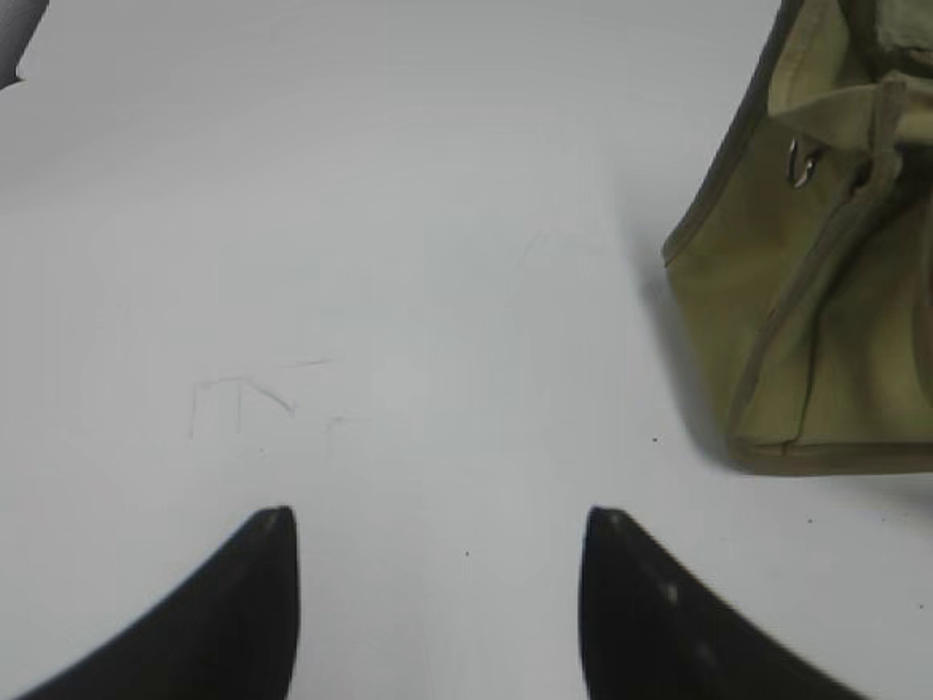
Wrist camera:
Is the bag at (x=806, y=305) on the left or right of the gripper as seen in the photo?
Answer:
right
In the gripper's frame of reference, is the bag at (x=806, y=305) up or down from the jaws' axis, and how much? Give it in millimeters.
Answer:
down 22
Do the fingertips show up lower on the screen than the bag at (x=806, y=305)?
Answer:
yes
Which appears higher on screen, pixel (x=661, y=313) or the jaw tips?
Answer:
pixel (x=661, y=313)
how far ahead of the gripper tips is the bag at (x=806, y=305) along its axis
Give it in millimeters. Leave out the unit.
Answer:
218
